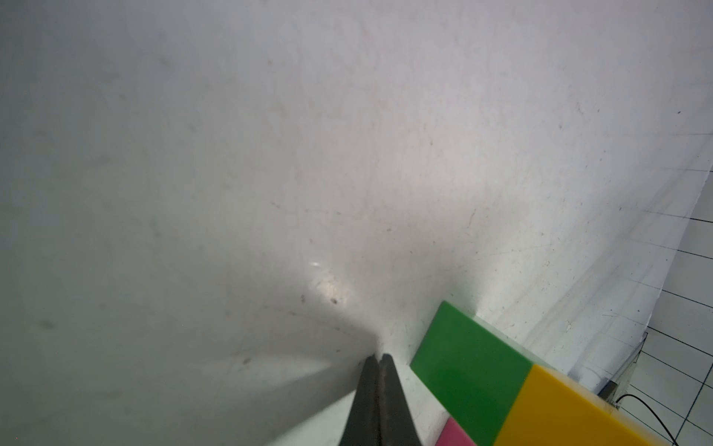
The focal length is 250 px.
Tell me the distance between the point at 579,262 and the point at 298,230. Use meters. Just the number.
=> 0.213
Please give distance of the point at 465,20 from the point at 362,234. Use meters. Just the number.
=> 0.068
Give the depth of the point at 465,20 relative to the camera. Use meters. Just the number.
=> 0.075
depth from camera for the point at 594,76
Use meters. Just the number.
=> 0.127
Need depth of the point at 454,228 from the camera. Use meters. Just the number.
=> 0.099
If I'm looking through this camera, how far away is the point at 298,230? Use meters. Just the number.
=> 0.066
Estimate the distance from the camera to the point at 445,125. Use meters. Just the number.
=> 0.082
